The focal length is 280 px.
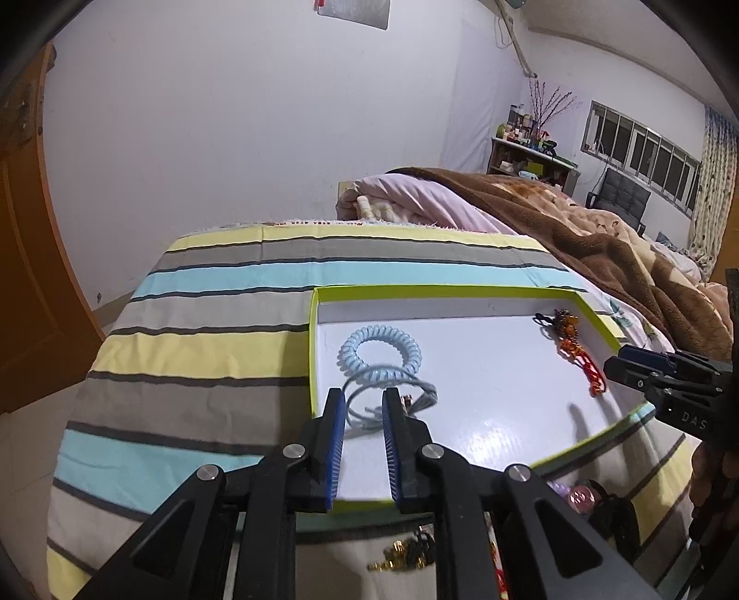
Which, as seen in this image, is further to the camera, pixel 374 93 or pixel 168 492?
pixel 374 93

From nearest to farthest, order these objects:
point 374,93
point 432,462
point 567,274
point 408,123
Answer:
point 432,462
point 567,274
point 374,93
point 408,123

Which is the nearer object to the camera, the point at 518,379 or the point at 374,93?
the point at 518,379

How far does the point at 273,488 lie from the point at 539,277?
0.385m

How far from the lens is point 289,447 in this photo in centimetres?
7.7

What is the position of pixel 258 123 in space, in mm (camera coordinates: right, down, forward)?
(-432, -800, 873)

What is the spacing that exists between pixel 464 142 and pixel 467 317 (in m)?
2.043

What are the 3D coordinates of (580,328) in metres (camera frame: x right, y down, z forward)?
(0.234, 0.006, 0.247)

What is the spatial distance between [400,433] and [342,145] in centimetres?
141.1

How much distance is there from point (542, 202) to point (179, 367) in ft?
3.557

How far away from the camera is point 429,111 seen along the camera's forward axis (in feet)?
4.369

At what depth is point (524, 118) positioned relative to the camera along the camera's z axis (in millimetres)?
1763

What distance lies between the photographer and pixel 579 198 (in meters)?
1.789

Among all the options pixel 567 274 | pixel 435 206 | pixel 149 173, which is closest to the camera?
pixel 567 274

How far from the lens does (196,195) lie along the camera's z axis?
2.957 feet

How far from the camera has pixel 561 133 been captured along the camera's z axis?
64.69 inches

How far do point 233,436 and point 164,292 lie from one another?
0.185 meters

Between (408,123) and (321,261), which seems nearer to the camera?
(321,261)

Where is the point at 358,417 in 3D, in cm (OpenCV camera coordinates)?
(-0.5, 5.7, 16.6)

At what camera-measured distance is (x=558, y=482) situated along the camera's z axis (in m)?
0.134

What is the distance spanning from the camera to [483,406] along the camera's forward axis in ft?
0.585

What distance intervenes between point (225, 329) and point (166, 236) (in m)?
1.057

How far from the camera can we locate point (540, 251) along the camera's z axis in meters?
0.397
